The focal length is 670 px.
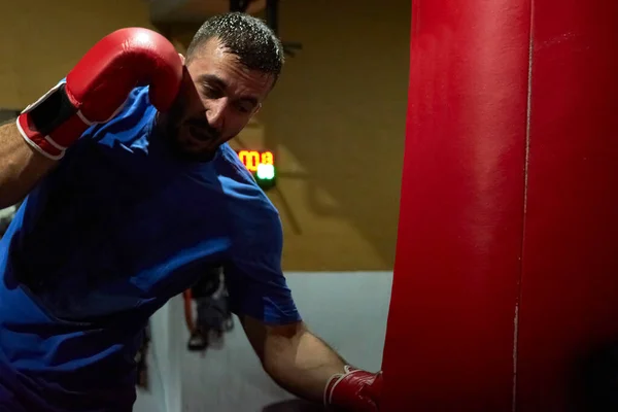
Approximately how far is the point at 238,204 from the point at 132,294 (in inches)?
8.4

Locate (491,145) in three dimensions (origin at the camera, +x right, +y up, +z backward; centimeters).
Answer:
(20, 7, -73)

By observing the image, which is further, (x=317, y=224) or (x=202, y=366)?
(x=317, y=224)

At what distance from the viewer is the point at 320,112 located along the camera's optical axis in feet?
9.13

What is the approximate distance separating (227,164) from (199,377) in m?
0.87

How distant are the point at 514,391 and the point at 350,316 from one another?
1.31 metres

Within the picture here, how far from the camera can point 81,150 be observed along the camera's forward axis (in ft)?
3.21

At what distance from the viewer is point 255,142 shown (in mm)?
2691

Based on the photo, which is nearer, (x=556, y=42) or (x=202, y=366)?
(x=556, y=42)

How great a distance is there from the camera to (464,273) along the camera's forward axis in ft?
2.41

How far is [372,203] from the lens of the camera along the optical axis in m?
2.84

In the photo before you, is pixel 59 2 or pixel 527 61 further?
pixel 59 2

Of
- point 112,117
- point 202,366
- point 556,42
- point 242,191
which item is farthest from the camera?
point 202,366

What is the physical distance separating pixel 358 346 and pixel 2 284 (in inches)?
45.8

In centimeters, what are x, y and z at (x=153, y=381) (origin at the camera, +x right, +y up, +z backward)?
(-49, -55, -210)

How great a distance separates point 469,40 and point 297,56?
81.6 inches

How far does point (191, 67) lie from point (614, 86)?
22.9 inches

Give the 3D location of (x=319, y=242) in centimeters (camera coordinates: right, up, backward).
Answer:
(4, -15, -275)

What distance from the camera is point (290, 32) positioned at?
2754 mm

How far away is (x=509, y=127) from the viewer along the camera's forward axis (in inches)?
28.5

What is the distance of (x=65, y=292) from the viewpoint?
0.98 meters

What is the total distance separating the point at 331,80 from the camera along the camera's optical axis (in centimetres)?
280

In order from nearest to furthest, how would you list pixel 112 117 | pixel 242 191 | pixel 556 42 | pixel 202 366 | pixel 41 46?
1. pixel 556 42
2. pixel 112 117
3. pixel 242 191
4. pixel 202 366
5. pixel 41 46
